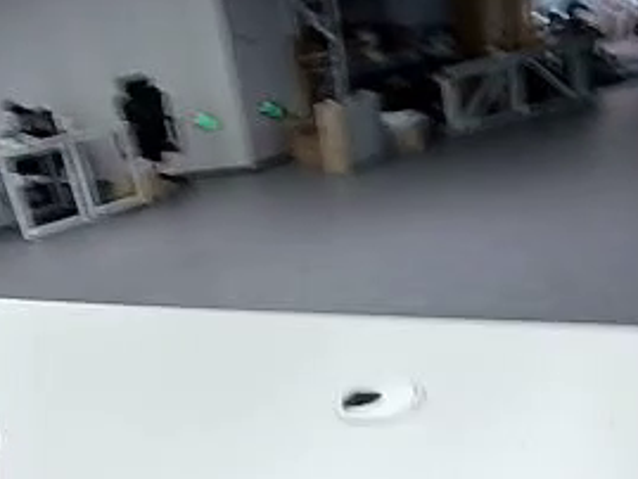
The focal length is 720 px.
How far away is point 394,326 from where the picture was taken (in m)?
0.539

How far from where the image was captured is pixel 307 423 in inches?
16.58

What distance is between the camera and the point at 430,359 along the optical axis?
1.559ft

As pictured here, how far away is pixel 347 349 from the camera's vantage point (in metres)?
0.517

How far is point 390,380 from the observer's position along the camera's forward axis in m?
0.455

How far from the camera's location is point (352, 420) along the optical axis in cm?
41.3

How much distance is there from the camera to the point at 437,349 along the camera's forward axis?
48.6cm
